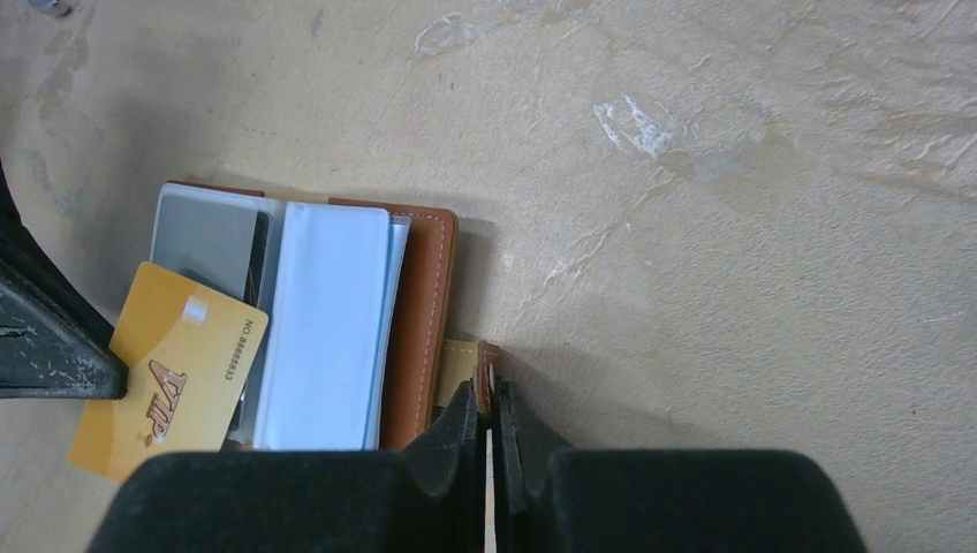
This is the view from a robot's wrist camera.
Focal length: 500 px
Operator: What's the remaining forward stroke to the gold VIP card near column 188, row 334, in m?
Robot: about 0.030 meters
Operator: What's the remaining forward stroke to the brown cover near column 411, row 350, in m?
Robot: about 0.009 meters
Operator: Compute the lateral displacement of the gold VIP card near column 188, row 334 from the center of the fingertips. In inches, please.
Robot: 4.4 inches left
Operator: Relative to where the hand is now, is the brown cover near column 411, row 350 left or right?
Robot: left
